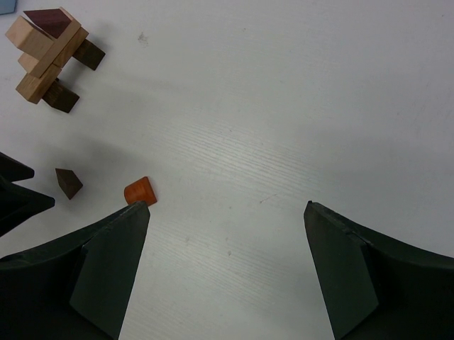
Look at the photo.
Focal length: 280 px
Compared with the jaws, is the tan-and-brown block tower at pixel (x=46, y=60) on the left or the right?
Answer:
left
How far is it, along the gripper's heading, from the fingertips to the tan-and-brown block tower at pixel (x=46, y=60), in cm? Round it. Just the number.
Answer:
25
